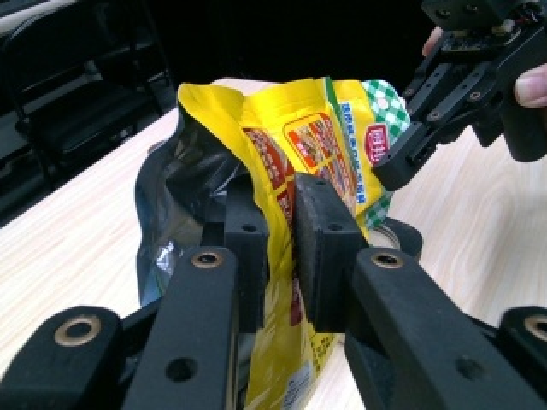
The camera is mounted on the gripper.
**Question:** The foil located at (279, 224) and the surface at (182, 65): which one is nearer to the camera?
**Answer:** foil located at (279, 224)

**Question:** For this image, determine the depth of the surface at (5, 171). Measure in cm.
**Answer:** 180.5

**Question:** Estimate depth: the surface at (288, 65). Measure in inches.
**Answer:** 56.4

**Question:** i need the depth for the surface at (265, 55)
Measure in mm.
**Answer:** 1457

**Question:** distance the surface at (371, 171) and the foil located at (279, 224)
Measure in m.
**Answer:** 0.124

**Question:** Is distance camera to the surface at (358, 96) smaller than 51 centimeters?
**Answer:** yes

